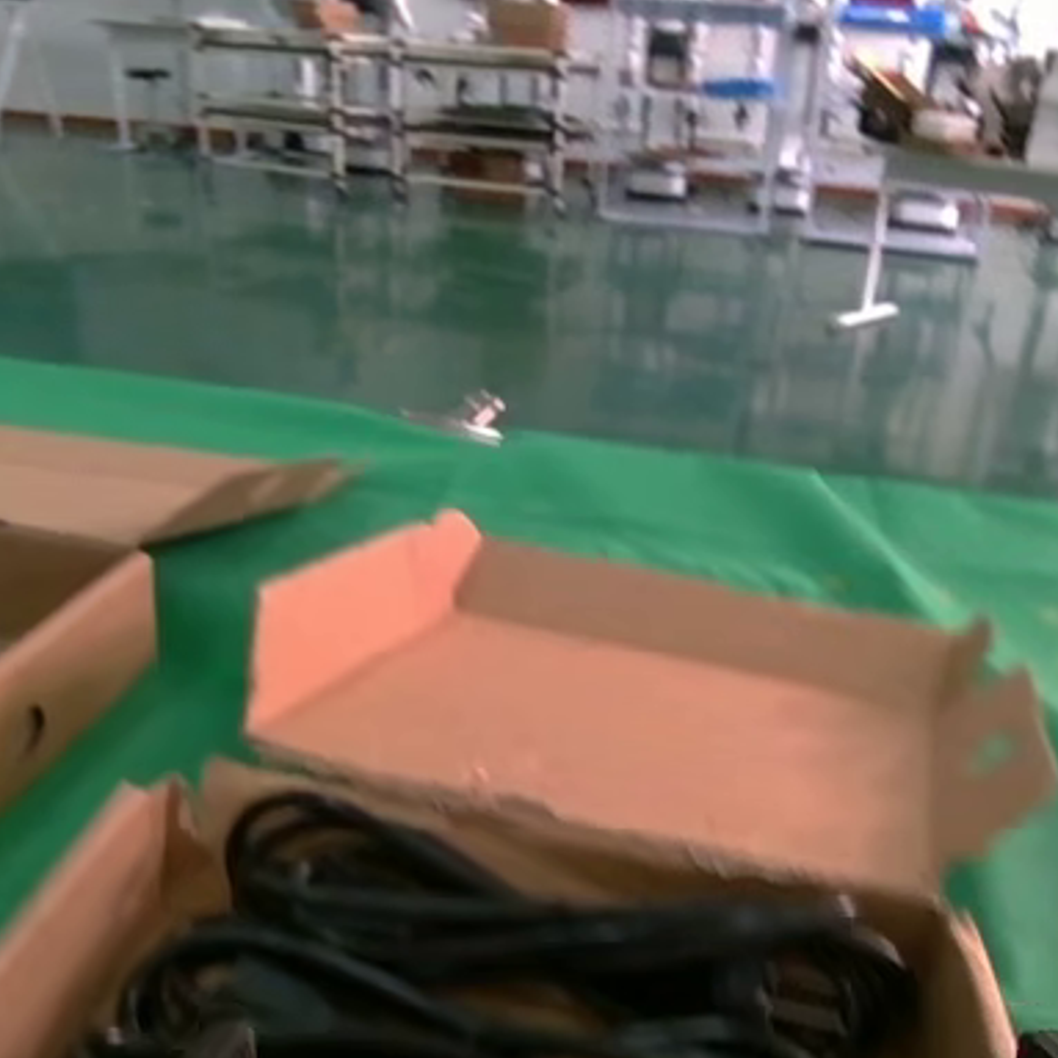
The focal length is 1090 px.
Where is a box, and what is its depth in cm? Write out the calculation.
Location: (526, 26)
Edges: (488, 21), (571, 30)
Apparent size = sqrt((571 - 488)^2 + (30 - 21)^2) = 83 px
Real size ≈ 43.4 cm
Depth = focal length * real size / apparent size = 1090 * 43.4 / 83 = 570.0 cm
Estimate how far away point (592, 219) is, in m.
5.536
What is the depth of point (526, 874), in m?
0.334
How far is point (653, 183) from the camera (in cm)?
583.1
